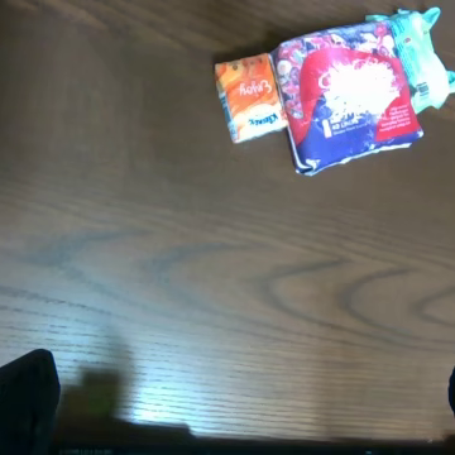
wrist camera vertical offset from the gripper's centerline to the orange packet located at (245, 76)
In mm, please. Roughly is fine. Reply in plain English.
Seen from the wrist camera, the orange packet located at (245, 76) sits off the gripper axis vertically, at 31 millimetres up.
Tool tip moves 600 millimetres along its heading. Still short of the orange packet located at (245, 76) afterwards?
No.
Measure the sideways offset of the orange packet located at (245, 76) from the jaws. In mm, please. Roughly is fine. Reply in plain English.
The left/right gap between the gripper fingers and the orange packet located at (245, 76) measures 7 millimetres to the left.
